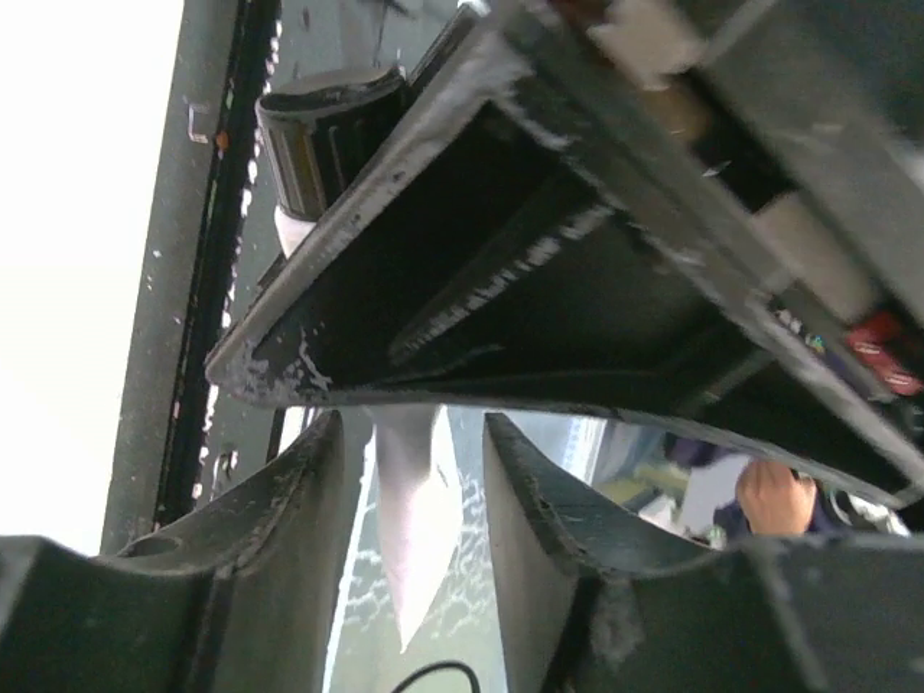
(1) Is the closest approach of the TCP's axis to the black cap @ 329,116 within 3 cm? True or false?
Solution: false
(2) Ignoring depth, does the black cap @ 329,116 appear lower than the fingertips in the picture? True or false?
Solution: False.
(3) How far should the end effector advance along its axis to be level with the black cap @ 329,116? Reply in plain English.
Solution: Approximately 1.7 cm.
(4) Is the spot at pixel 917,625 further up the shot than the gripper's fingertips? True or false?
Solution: False.
